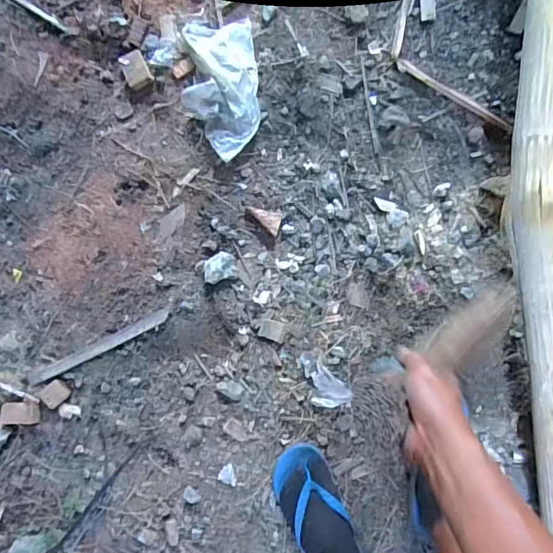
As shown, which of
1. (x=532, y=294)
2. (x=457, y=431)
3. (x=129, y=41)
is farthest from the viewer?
(x=129, y=41)

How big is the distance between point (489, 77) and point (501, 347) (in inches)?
19.27

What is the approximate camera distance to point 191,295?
2.841 ft

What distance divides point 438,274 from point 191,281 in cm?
44.9

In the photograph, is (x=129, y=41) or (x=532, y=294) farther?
(x=129, y=41)

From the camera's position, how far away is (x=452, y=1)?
851 mm

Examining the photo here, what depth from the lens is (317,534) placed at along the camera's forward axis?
2.641 feet

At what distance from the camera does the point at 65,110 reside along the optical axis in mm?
851

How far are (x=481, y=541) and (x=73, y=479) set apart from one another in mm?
778

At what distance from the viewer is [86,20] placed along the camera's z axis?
852 mm

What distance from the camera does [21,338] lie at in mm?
863

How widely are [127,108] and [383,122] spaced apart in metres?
0.46

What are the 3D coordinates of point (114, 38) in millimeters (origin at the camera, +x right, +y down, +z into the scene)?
(-288, -423, 847)

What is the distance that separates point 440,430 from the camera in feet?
1.31

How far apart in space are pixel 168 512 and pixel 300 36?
0.89 meters

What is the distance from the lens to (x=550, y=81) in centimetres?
68.0

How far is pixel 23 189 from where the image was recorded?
85.3 cm

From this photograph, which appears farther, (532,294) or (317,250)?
(317,250)

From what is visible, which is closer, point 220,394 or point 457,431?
point 457,431

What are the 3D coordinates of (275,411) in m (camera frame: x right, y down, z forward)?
(-0.002, 0.243, 0.860)

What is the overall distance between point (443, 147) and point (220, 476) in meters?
0.72

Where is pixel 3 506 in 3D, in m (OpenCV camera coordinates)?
(-0.499, 0.421, 0.871)

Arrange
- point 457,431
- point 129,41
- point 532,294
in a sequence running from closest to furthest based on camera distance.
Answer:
point 457,431 < point 532,294 < point 129,41
